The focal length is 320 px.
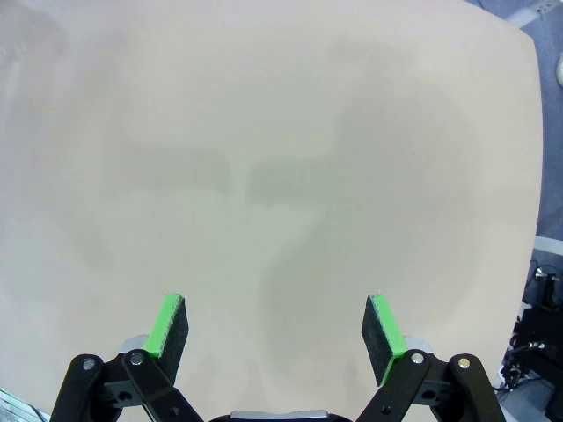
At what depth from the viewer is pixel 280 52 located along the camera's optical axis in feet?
0.886

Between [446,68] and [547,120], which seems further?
[547,120]

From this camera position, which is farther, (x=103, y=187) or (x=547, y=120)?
(x=547, y=120)

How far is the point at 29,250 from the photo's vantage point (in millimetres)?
273

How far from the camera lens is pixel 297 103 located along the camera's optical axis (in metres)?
0.274

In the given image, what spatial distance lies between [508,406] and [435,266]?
6.053 ft

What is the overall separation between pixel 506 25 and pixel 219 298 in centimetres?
46.6

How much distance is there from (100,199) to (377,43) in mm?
312

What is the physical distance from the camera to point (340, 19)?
269 millimetres

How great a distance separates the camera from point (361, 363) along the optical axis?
0.967 feet

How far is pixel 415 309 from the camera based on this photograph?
0.960 feet

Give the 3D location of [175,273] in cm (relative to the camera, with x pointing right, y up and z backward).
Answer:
(-10.1, -5.2, -28.1)

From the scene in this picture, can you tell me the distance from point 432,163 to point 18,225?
0.452 m

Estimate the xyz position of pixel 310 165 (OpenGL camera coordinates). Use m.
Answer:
(0.023, 0.046, -0.279)

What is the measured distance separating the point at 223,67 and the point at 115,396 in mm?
272

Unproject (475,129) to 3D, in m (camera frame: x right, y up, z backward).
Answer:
(0.201, 0.092, -0.282)

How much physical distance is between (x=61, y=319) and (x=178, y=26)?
33.7 cm

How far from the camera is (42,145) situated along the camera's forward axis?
0.266 meters

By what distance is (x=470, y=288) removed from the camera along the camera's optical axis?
294 millimetres

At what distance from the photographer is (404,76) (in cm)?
27.6
